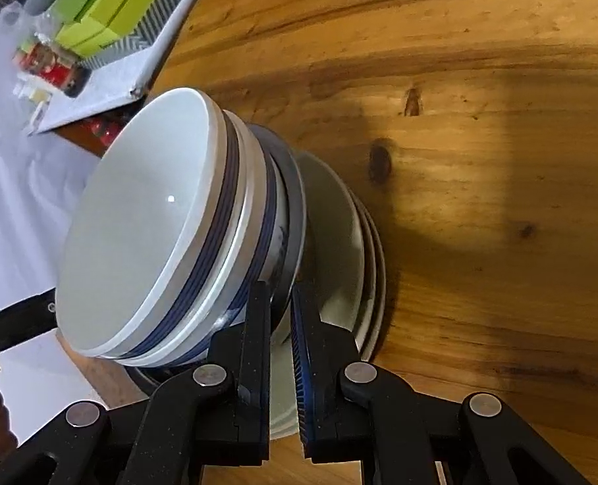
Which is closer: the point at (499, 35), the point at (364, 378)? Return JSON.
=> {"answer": "point at (364, 378)"}
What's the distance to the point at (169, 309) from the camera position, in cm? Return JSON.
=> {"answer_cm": 11.6}
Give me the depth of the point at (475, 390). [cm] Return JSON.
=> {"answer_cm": 14.5}
